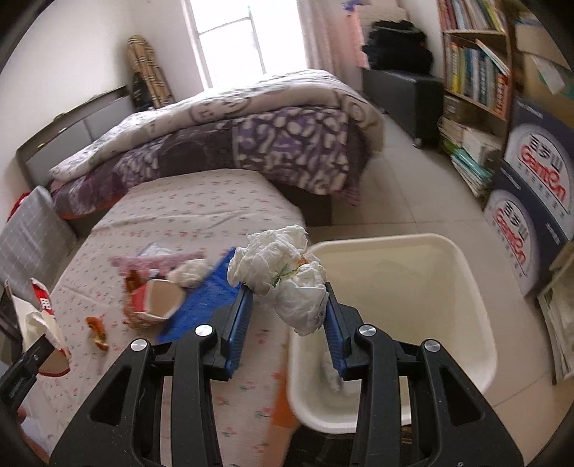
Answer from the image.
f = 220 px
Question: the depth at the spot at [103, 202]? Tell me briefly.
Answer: The spot at [103, 202] lies at roughly 680 mm from the camera.

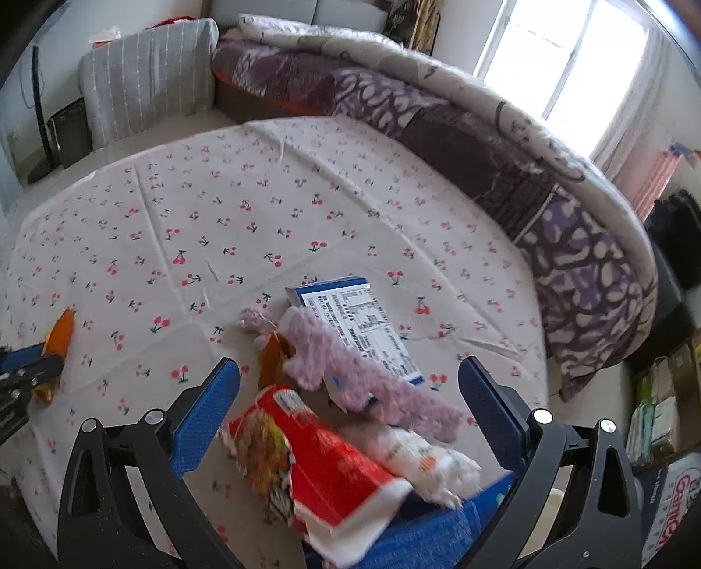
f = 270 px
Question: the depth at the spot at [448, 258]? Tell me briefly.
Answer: The spot at [448, 258] lies at roughly 268 mm from the camera.

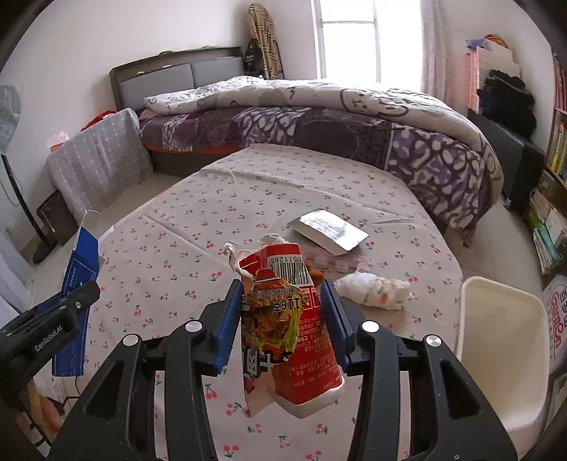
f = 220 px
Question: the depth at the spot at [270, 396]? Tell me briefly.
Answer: The spot at [270, 396] lies at roughly 90 mm from the camera.

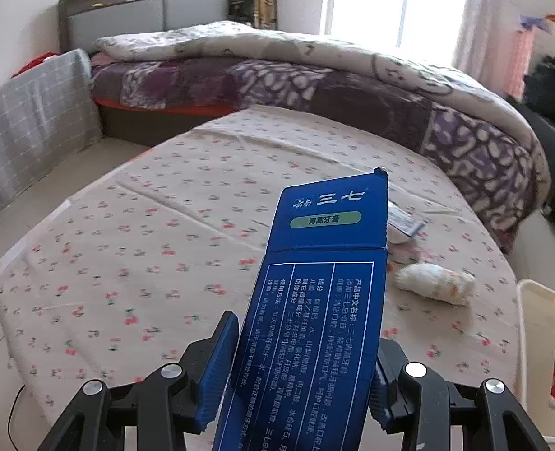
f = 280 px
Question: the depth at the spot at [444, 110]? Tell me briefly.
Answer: The spot at [444, 110] lies at roughly 484 mm from the camera.

